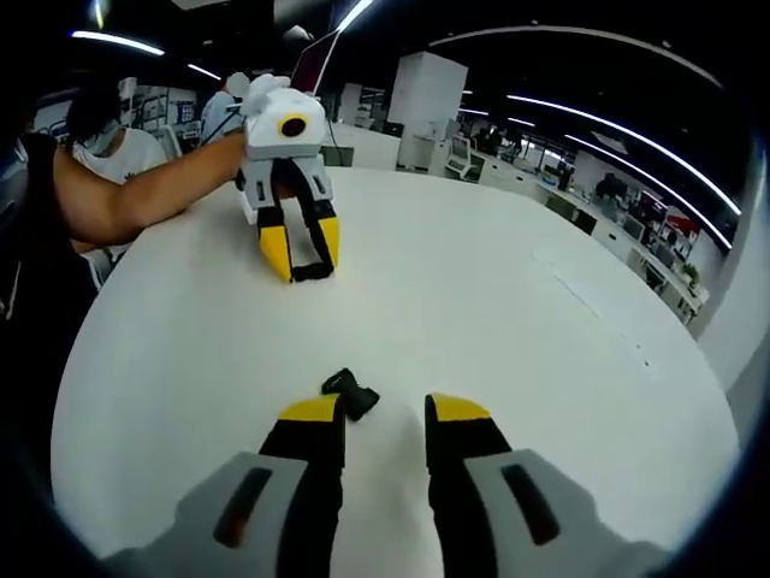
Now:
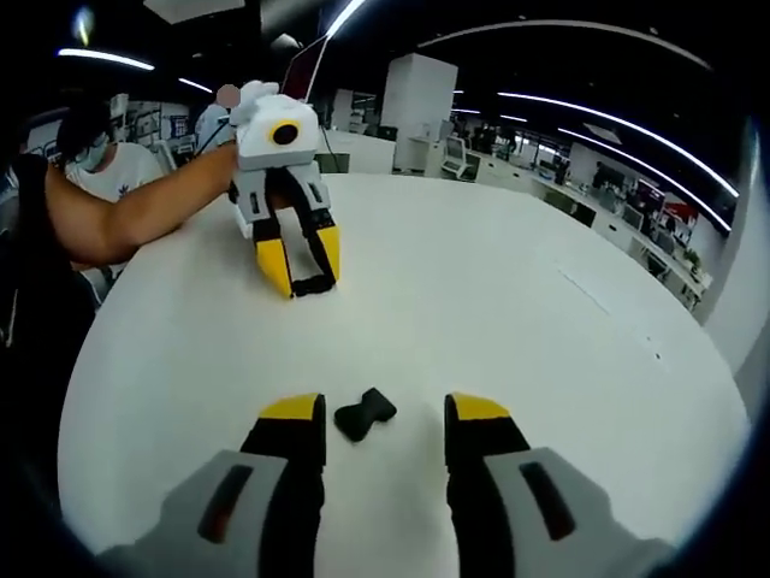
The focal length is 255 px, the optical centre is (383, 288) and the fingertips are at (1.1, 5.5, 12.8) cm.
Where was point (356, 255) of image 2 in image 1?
[356, 247]
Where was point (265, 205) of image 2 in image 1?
[270, 193]
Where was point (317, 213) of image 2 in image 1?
[319, 204]
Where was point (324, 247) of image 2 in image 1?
[324, 236]
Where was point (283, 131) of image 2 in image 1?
[291, 124]
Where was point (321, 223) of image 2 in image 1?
[323, 213]
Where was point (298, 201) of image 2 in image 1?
[302, 192]
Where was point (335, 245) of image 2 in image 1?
[335, 235]
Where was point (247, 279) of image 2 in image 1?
[249, 263]
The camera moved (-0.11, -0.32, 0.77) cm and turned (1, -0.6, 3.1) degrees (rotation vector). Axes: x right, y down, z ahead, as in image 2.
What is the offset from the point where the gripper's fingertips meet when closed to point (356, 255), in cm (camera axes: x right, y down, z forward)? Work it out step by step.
Same point in image 1: (356, 247)
Lens distortion: small
Corrected for the turn = (356, 247) rotated by (-1, 0.6, -3.1) degrees = (357, 253)
Disparity in y = 253 - 255 = -2 px, too small to triangulate
Depth by eye ~ 26.2 cm
Right of the camera = (x - centre x) * depth / focal length = (356 - 383) * 26.2 / 255 = -2.8 cm
Down from the camera = (y - centre y) * depth / focal length = (255 - 288) * 26.2 / 255 = -3.4 cm
Offset = (right, down, depth) - fingertips = (-2.8, -3.4, 26.2) - (1.1, 5.5, 12.8) = (-3.9, -8.9, 13.4) cm
Between the fingers? no
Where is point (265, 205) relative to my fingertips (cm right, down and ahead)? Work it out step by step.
Same point in image 1: (270, 193)
Lens distortion: too large to triangulate
Depth by eye ~ 19.7 cm
Right of the camera ~ -10.3 cm
Down from the camera ~ -7.2 cm
Offset = (right, down, depth) - fingertips = (-10.3, -7.2, 19.7) - (1.1, 5.5, 12.8) = (-11.4, -12.7, 6.9) cm
Between the fingers? no
